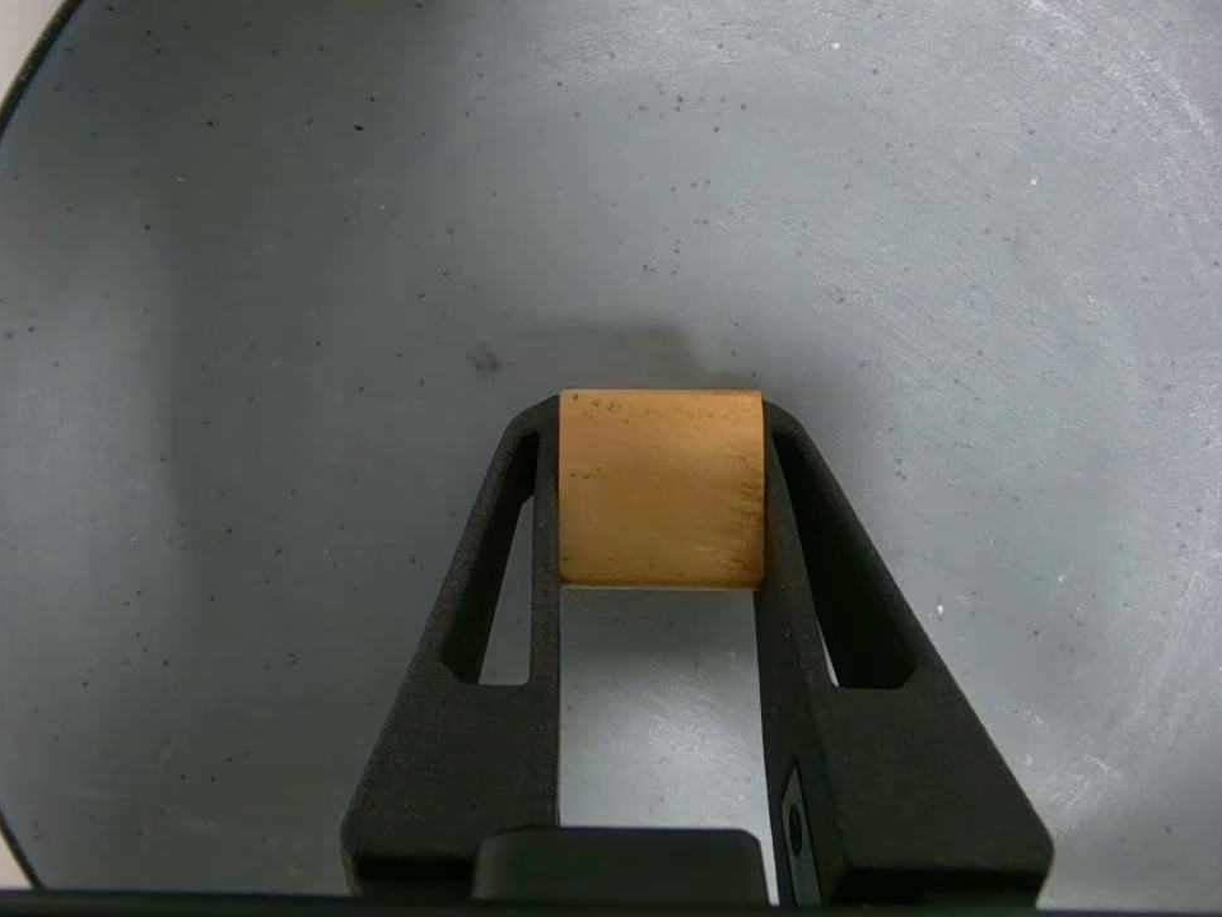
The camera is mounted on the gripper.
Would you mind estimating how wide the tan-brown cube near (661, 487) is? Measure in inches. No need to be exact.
1 inch
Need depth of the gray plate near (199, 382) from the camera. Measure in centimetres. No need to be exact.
13 centimetres
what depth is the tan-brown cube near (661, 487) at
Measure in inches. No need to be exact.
5 inches
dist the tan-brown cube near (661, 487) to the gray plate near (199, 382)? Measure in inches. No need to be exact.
3 inches
